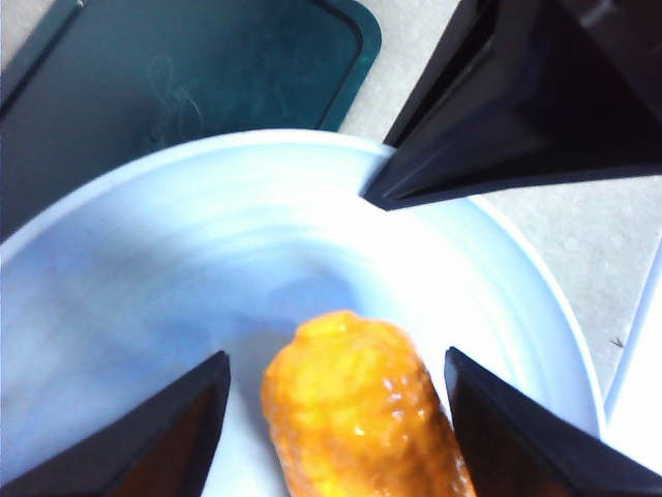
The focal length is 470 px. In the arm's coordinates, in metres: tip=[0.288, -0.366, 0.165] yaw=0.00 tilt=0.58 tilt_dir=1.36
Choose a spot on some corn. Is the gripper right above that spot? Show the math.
Corn: at (357, 425)
Spot straight below the gripper: (342, 361)
Error right in the image ≈ 0.000 m
Error up in the image ≈ -0.013 m
Image right, in the arm's axes = (cos(yaw), sin(yaw)) = (cos(0.00), sin(0.00)) = (1.000, 0.000)
Image up, in the arm's axes = (-sin(yaw), cos(yaw)) = (0.000, 1.000)
Move = error right × image right + error up × image up = 0.000 × (1.000, 0.000) + (-0.013) × (0.000, 1.000) = (0.000, -0.013) m
Goal = tip + move = (0.288, -0.366) + (0.000, -0.013) = (0.288, -0.379) m
Distance to move = √(0.000² + (-0.013)²) = 0.013 m
Lined up (within 0.02 m)? 0.013 < 0.02, so yes
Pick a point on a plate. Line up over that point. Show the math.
Plate: at (156, 300)
Spot straight below the gripper: (342, 361)
Error right in the image ≈ -0.056 m
Error up in the image ≈ 0.019 m
Image right, in the arm's axes = (cos(yaw), sin(yaw)) = (cos(0.00), sin(0.00)) = (1.000, 0.000)
Image up, in the arm's axes = (-sin(yaw), cos(yaw)) = (0.000, 1.000)
Move = error right × image right + error up × image up = -0.056 × (1.000, 0.000) + 0.019 × (0.000, 1.000) = (-0.056, 0.019) m
Goal = tip + move = (0.288, -0.366) + (-0.056, 0.019) = (0.232, -0.347) m
Distance to move = √((-0.056)² + 0.019²) = 0.059 m
Lined up before the move (within 0.02 m)? 0.059 ≥ 0.02, so no
